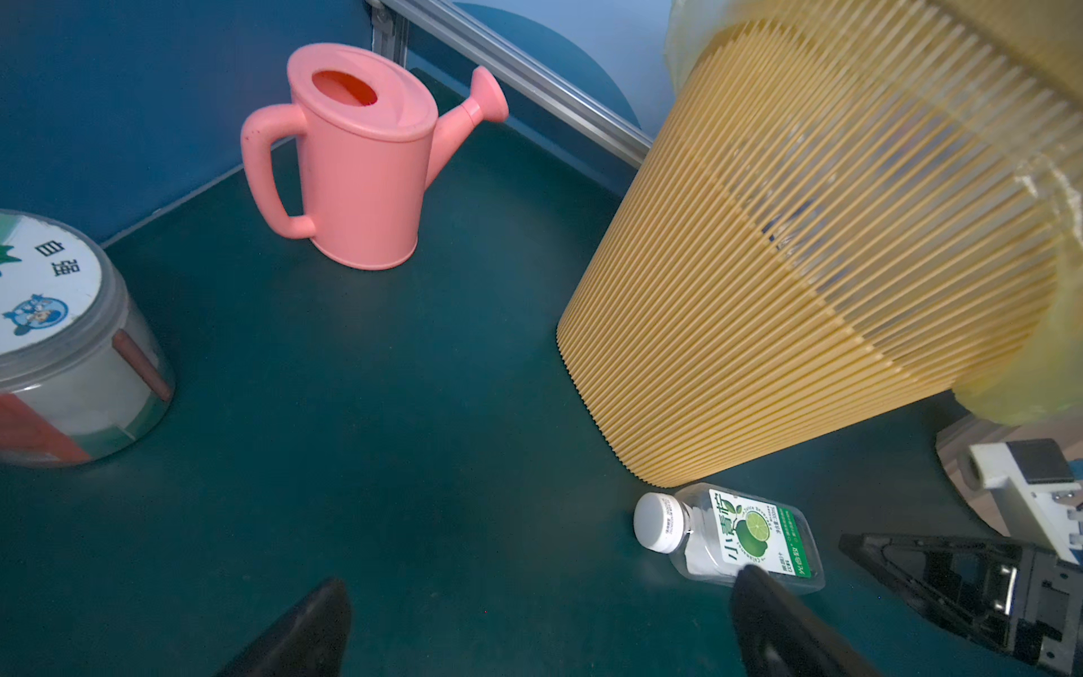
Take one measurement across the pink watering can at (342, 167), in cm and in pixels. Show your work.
True size ≈ 14.6 cm
Endpoints: (293, 238), (409, 72)
Apparent size = √((409 − 293)² + (238 − 72)²) = 203 px
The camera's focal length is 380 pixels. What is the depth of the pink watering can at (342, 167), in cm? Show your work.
Distance = focal length × true size ÷ apparent size = 380 × 14.6 ÷ 203 = 27.3 cm
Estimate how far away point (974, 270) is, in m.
0.14
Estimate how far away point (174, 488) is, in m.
0.21
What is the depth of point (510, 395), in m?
0.32
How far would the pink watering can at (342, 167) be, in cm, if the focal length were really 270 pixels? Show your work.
Distance = focal length × true size ÷ apparent size = 270 × 14.6 ÷ 203 = 19.4 cm
